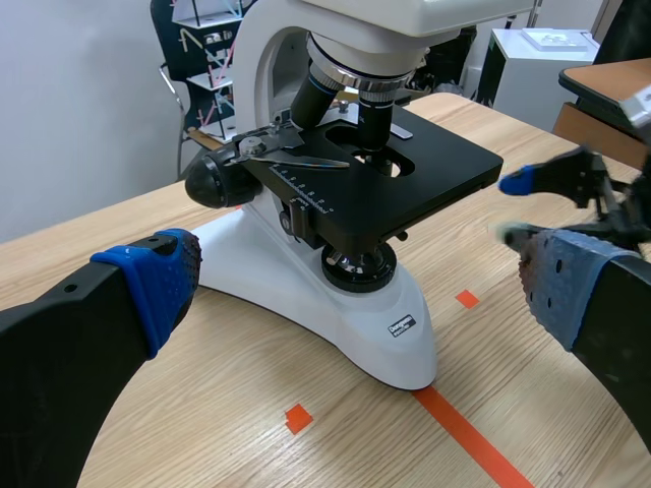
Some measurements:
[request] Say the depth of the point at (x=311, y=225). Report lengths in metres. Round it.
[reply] Approx. 0.24 m
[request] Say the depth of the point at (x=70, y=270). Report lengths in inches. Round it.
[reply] Approx. 18 in
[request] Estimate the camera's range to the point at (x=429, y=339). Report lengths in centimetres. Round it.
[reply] Approx. 34 cm
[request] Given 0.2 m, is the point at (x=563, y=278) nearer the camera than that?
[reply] Yes
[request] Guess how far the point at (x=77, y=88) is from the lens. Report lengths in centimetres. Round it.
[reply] Approx. 112 cm
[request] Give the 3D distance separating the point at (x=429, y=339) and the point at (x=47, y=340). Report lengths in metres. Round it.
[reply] Approx. 0.31 m
